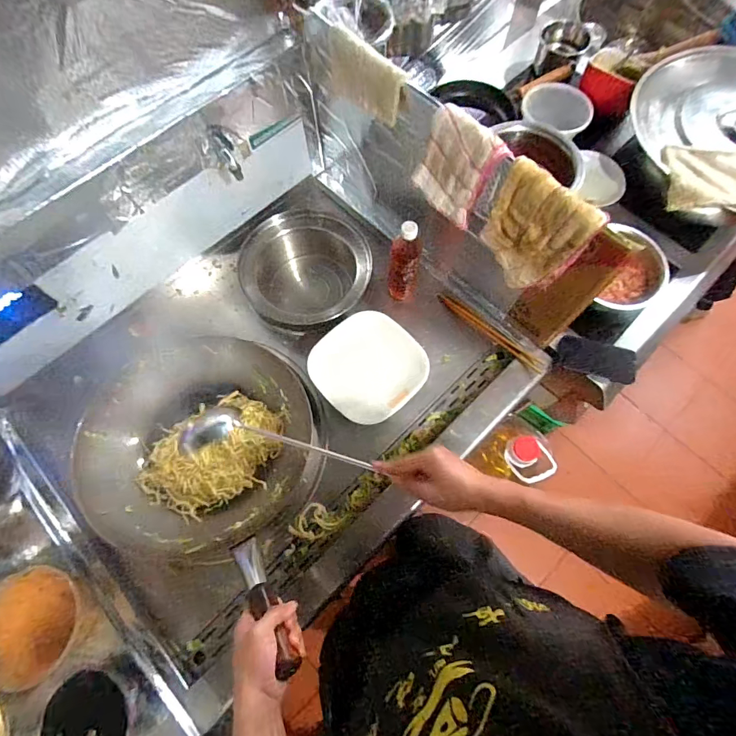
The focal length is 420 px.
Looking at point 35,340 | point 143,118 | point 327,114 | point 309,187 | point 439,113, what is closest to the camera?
point 439,113

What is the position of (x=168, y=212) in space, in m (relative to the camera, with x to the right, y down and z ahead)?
(-0.428, -0.334, 0.905)

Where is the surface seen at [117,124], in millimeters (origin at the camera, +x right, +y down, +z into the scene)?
(-453, -441, 764)

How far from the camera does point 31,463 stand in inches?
34.74

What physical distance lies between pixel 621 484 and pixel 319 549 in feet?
4.555

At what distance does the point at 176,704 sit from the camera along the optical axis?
732 millimetres

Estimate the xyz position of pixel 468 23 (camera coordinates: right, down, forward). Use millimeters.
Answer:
(262, -898, 1102)

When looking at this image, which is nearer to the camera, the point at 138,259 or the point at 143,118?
the point at 143,118

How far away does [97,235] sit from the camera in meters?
0.825

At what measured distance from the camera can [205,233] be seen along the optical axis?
1041mm

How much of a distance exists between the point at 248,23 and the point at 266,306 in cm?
56.2

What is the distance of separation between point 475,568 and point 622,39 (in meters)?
1.837

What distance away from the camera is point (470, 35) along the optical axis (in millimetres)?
1138

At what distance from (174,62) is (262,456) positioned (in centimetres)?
74.9

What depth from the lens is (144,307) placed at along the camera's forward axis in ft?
3.413

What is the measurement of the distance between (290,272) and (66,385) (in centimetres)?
61.0

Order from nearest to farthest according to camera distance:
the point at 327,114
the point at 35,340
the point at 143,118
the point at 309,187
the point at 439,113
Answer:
1. the point at 439,113
2. the point at 143,118
3. the point at 35,340
4. the point at 327,114
5. the point at 309,187

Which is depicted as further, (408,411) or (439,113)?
(408,411)

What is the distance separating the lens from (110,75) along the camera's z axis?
70.6 centimetres

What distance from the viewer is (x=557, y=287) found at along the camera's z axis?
83.9 cm

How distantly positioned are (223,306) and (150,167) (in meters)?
0.373

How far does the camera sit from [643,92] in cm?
101.1

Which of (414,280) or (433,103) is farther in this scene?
(414,280)
